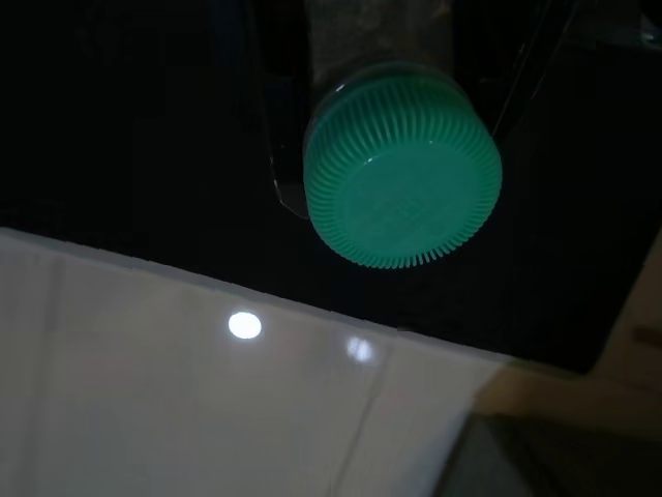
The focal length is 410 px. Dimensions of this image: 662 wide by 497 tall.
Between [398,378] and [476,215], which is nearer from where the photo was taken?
[476,215]

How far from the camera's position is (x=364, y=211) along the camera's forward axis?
0.07 meters

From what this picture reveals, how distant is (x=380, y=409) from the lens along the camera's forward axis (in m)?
0.76

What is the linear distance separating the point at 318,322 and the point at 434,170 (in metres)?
0.64

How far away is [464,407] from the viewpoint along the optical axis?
781 mm

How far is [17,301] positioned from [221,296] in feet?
1.04

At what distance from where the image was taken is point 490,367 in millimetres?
767

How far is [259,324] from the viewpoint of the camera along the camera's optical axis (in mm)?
683

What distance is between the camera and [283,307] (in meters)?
0.68

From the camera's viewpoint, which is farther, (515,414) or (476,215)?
(515,414)

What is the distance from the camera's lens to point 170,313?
2.184 ft

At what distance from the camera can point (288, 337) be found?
0.69 m

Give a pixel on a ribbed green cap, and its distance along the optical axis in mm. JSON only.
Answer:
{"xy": [402, 171], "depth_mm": 65}

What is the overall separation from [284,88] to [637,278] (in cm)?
90.3

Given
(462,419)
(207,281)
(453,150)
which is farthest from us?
(462,419)

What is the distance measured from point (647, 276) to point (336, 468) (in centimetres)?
68.7

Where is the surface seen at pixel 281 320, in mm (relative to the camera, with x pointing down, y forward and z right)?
(107, 685, -83)

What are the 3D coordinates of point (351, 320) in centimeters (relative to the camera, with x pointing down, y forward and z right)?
(10.8, 69.4, 3.2)
